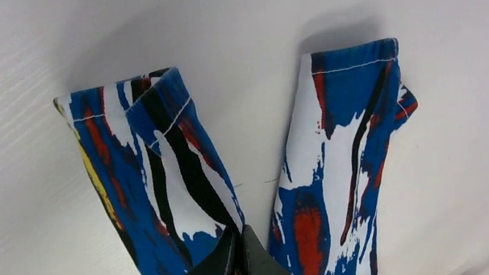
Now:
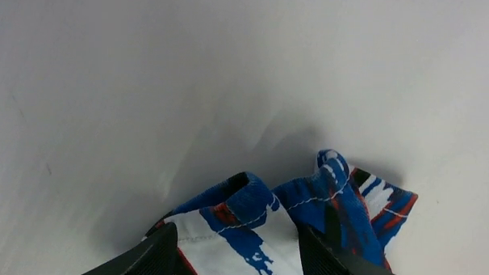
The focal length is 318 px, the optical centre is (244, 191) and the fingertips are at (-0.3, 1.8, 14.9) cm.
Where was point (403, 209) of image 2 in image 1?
[408, 108]
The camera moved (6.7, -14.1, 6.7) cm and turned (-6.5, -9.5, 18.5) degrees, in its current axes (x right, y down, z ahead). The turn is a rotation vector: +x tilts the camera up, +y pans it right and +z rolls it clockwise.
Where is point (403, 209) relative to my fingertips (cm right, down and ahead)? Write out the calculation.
In image 1: (408, 108)
Lens distortion: small
Corrected for the turn = (408, 108) rotated by (6.5, 9.5, -18.5) degrees = (443, -8)
Parallax in y = -8 − 209 = -217 px
Pixels from centre = -8 − 191 = -199 px
Depth = (focal length × move down − pixels from centre × move ahead) ÷ parallax = (318 × (-14.1) − (-199) × 6.7) ÷ (-217) = (-4483.8 − (-1333.3)) ÷ (-217) = -3150.5 ÷ (-217) = 14.5 cm
Right of the camera = (x − centre x) × depth ÷ focal length = (403 − 244) × 14.5 ÷ 318 = 7.2 cm
Down from the camera = (y − centre y) × depth ÷ focal length = (209 − 191) × 14.5 ÷ 318 = 0.8 cm
From the fingertips = (right, down, depth) − fingertips = (7.2, 0.8, 14.5) − (-0.3, 1.8, 14.9) = (7.5, -1.0, -0.4) cm
Between the fingers? no
